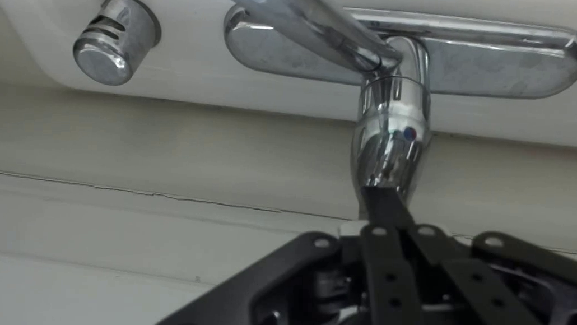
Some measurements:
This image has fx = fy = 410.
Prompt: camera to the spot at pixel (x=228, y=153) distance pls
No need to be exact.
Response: 38 cm

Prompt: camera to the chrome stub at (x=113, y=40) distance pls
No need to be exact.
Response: 29 cm

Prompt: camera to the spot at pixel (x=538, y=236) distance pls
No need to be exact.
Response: 34 cm

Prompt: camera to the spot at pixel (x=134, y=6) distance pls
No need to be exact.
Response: 31 cm

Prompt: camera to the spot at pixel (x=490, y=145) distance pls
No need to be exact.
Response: 36 cm

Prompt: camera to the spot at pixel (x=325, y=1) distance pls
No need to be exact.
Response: 18 cm

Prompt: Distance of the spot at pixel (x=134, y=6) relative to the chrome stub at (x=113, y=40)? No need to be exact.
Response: 4 cm

